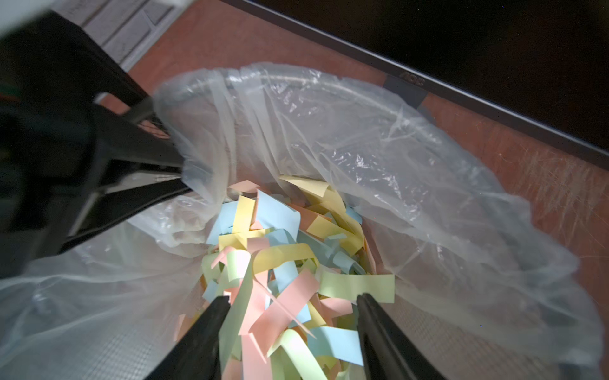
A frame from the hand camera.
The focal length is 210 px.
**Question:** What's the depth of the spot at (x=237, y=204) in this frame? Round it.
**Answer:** 22 cm

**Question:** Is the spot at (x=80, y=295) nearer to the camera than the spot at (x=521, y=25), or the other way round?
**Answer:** the spot at (x=80, y=295)

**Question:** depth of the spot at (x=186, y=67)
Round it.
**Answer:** 45 cm

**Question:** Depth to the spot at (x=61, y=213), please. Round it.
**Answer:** 8 cm

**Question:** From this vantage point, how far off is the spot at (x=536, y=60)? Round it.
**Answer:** 15 cm

